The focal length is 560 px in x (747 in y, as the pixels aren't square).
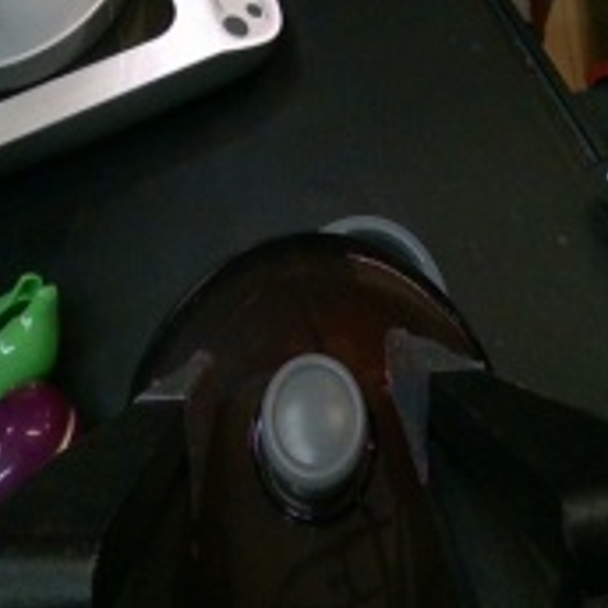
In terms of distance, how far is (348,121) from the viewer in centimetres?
30.1

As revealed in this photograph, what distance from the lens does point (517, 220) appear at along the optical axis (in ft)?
0.909

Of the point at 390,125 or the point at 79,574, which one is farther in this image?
the point at 390,125

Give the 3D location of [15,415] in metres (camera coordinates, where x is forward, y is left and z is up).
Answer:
(0.199, 0.105, -0.030)

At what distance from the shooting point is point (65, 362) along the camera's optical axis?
0.811 feet

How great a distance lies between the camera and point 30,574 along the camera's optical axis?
2.75 inches

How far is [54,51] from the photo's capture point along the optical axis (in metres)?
0.263

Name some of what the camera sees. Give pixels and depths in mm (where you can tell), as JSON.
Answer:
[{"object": "grey knob", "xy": [309, 433]}, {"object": "pot lid", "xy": [298, 549]}, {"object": "grey scale", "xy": [174, 1], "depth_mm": 293}, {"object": "purple toy", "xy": [15, 454], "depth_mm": 194}]

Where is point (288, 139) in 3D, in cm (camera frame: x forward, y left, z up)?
(29.6, 0.9, 6.6)

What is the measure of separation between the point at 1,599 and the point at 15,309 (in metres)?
0.176

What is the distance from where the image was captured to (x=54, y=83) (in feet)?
0.877

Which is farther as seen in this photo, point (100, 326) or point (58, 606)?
point (100, 326)

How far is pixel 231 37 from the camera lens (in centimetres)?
28.6

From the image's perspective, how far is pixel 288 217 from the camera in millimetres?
277

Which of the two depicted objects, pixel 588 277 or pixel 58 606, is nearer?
pixel 58 606

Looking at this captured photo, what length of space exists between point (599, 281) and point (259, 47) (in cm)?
19.2

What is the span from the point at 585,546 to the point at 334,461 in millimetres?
68

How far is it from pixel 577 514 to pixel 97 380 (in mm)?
213
